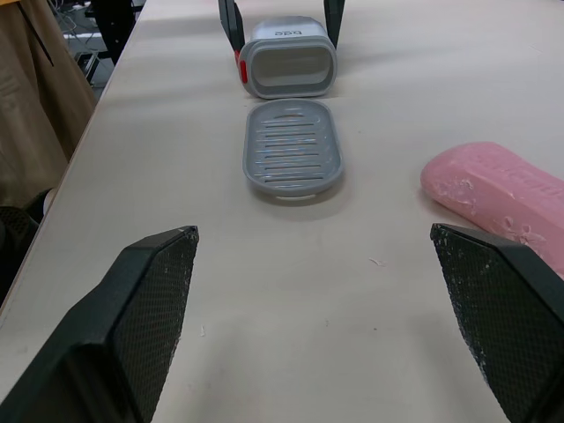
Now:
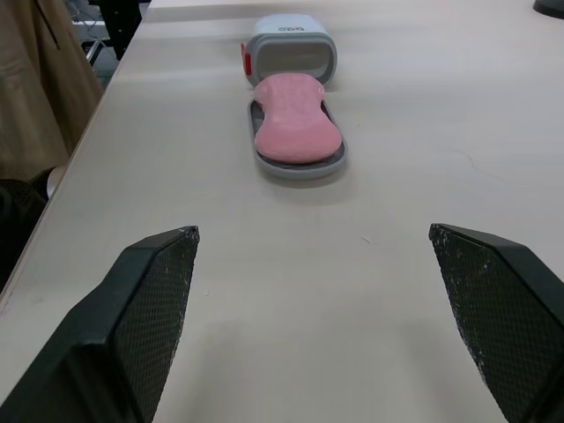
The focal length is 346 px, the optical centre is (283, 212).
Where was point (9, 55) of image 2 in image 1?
[4, 75]
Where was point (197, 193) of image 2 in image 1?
[190, 217]
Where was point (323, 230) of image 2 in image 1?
[324, 252]
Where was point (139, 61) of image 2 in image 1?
[130, 75]
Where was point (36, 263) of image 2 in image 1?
[22, 303]
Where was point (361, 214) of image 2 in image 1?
[364, 232]
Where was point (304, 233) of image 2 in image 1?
[303, 256]
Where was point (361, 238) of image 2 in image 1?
[365, 259]
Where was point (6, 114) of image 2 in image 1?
[5, 134]
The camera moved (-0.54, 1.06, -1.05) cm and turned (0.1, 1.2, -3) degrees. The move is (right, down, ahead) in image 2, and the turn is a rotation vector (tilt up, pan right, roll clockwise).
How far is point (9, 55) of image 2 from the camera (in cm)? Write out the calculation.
In image 1: (4, 75)
Lens distortion: small
Corrected for the turn = (4, 75) rotated by (-0.1, -1.2, 3) degrees = (0, 59)
Parallax in x = 0 - 9 = -9 px, too small to triangulate
Estimated depth ~ 53.8 cm
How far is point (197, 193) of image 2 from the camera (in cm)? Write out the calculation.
In image 1: (190, 217)
Lens distortion: small
Corrected for the turn = (190, 217) rotated by (-0.1, -1.2, 3) degrees = (182, 213)
Parallax in y = 213 - 193 = 20 px
Pixels from centre = 213 - 212 = 1 px
Depth = (focal length * move down - pixels from centre * move ahead) / parallax = (346 * 1.06 - 1 * (-1.05)) / 20 = (366.76 - (-1.05)) / 20 = 367.81 / 20 = 18.4 cm
